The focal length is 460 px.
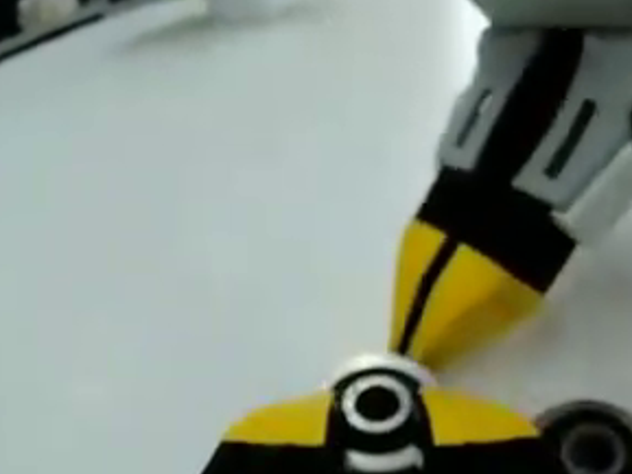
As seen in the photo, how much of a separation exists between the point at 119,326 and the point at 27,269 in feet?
0.282

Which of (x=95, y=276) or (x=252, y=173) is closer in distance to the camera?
(x=95, y=276)

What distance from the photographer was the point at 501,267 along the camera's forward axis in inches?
4.83

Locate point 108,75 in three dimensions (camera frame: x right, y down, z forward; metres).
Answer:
(-0.279, -0.203, 0.544)

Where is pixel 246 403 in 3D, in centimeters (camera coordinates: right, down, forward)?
(-2.5, 5.8, 15.4)

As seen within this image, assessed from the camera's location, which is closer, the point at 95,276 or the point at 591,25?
the point at 591,25

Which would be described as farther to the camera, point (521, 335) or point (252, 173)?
point (252, 173)

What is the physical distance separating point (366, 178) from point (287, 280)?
9.1cm

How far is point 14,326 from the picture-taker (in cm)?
19.0

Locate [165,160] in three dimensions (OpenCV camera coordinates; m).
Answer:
(-0.107, -0.051, 0.313)

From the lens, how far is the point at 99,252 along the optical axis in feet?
0.764

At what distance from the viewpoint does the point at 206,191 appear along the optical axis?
27.1 centimetres

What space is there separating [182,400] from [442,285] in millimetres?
99

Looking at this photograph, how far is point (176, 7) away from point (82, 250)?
1006mm

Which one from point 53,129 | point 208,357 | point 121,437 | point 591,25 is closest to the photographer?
point 591,25

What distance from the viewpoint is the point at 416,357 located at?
0.142m

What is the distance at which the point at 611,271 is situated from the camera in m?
0.177

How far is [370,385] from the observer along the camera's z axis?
13.1 cm

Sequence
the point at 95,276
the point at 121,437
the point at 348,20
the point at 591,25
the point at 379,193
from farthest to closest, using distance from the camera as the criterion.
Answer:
1. the point at 348,20
2. the point at 379,193
3. the point at 95,276
4. the point at 121,437
5. the point at 591,25

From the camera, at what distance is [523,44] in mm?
145

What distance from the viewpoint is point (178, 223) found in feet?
0.811

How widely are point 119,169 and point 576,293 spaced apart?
11.53 inches
